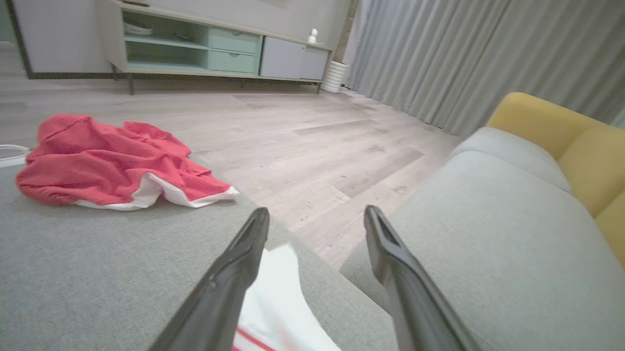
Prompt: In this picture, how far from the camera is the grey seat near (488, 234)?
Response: I'd estimate 48.7 centimeters.

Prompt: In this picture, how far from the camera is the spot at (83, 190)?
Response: I'd estimate 26.9 centimeters.

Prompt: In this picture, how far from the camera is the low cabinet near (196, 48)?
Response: I'd estimate 165.1 centimeters.

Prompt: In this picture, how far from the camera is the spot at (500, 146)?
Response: I'd estimate 131.1 centimeters.

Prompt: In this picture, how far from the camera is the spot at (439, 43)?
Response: I'd estimate 282.7 centimeters.

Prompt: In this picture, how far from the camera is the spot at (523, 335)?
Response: I'd estimate 32.3 centimeters.

